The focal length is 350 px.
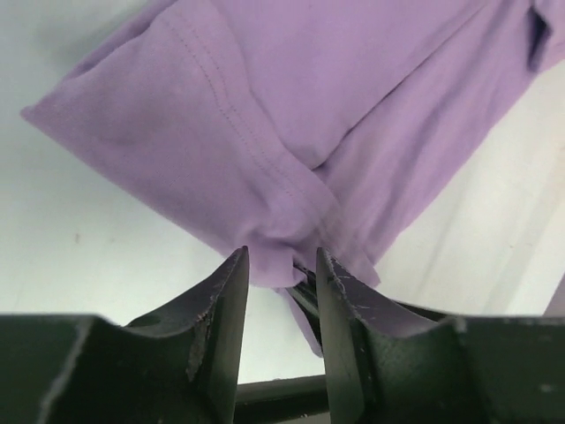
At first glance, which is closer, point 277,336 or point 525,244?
point 277,336

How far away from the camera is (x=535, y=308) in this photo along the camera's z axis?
0.56 meters

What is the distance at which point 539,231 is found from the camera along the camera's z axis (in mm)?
462

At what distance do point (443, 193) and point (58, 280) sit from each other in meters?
0.29

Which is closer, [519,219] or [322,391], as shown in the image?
[322,391]

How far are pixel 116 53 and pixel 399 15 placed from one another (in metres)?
0.17

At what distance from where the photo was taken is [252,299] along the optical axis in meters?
0.22

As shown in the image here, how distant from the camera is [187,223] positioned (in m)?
0.18

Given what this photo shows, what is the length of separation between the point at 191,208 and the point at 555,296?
2.337ft

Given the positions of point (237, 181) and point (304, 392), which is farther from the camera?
point (304, 392)

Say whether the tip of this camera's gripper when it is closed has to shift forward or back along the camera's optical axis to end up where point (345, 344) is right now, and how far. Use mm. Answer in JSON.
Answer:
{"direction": "back", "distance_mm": 80}

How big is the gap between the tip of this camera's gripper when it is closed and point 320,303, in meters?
0.04

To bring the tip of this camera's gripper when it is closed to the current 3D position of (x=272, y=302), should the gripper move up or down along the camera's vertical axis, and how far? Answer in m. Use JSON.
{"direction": "down", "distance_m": 0.043}

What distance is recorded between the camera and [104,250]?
162mm

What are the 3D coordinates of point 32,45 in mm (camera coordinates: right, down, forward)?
(-96, -65, 127)

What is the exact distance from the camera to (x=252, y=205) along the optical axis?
0.19m

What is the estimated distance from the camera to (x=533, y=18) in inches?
10.80

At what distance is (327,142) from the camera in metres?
0.21

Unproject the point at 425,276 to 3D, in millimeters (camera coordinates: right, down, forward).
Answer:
(142, 61, 333)

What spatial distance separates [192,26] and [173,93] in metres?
0.03

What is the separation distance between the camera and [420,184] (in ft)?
0.88

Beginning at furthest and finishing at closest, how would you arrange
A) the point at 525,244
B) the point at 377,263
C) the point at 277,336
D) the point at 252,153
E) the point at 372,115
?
the point at 525,244 > the point at 377,263 > the point at 277,336 > the point at 372,115 > the point at 252,153

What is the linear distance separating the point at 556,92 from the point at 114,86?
0.43 meters

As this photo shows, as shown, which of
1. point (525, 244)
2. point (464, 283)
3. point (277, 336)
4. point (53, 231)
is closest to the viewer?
point (53, 231)

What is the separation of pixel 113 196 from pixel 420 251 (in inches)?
10.42

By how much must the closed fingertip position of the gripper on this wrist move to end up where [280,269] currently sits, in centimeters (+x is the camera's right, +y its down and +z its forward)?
(0.0, 1.6, 5.6)

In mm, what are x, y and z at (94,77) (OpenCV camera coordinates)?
(-78, -57, 138)
